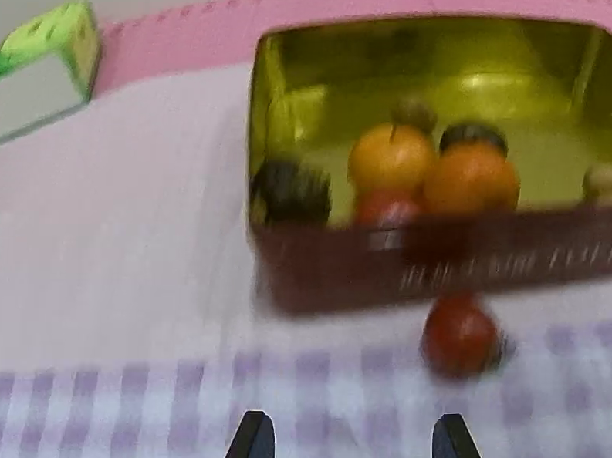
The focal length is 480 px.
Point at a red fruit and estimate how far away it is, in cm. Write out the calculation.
Pixel: (461, 335)
Edges: (440, 299), (477, 375)
Span in pixels = √((477 − 440)² + (375 − 299)²) = 85 px
Real span ≈ 3.1 cm
Distance from the camera = focal length × real span ÷ span in pixels = 480 × 3.1 ÷ 85 = 17.5 cm
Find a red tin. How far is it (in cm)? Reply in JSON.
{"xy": [503, 258], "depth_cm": 17.7}
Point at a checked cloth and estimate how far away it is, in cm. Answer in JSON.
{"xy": [40, 436], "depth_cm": 16.9}
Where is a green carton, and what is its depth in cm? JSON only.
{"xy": [40, 77], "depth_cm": 28.2}
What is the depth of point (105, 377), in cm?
18.4
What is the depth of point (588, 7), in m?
0.382
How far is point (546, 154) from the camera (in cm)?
24.9
